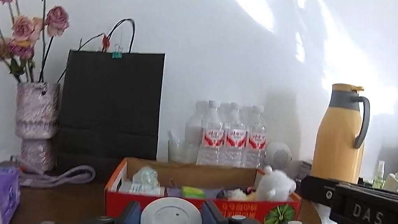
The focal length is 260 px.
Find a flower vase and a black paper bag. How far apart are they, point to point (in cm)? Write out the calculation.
Flower vase: at (36, 126), depth: about 60.4 cm
Black paper bag: at (111, 108), depth: about 61.2 cm
Offset across the image: about 20.8 cm
Depth offset = 61.2 - 60.4 = 0.8 cm
Distance = sqrt(offset across the image^2 + depth offset^2) = sqrt(20.8^2 + 0.8^2) = 20.8 cm
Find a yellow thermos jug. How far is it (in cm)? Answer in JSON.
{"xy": [341, 132], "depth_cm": 53.7}
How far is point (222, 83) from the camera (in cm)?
72.0
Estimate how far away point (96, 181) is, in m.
0.626
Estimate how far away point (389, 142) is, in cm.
77.0
